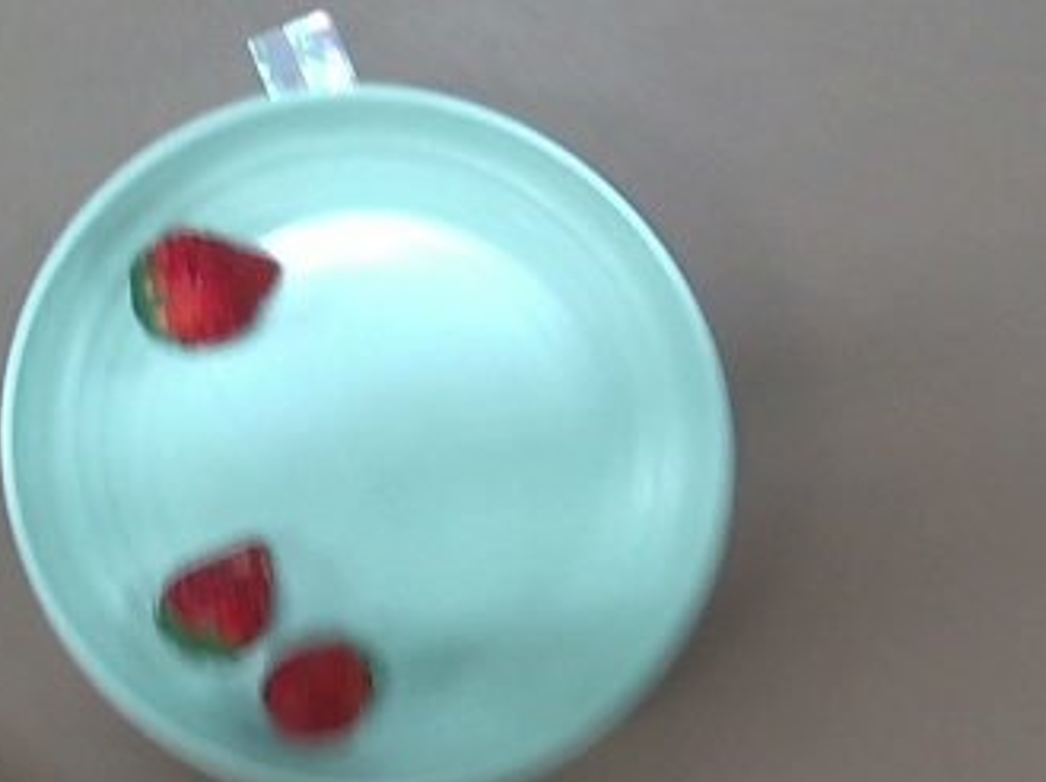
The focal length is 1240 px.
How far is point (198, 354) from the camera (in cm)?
34.6
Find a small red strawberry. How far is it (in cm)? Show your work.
Location: (198, 281)
Edges: (135, 267), (256, 307)
Size in pixels = sqrt((256 - 135)^2 + (307 - 267)^2) = 127 px
True size ≈ 3.2 cm
Depth = focal length * true size / size in pixels = 1240 * 3.2 / 127 = 31.2 cm
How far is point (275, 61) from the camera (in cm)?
33.4
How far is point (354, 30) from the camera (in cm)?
33.3
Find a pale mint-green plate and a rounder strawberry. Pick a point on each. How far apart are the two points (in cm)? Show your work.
Pale mint-green plate: pixel (465, 424), depth ≈ 35.6 cm
Rounder strawberry: pixel (316, 688), depth ≈ 35.5 cm
Difference across the image ≈ 8.7 cm
Depth difference = 35.6 - 35.5 = 0.1 cm
Total distance = sqrt(difference across the image^2 + depth difference^2) = sqrt(8.7^2 + 0.1^2) = 8.7 cm
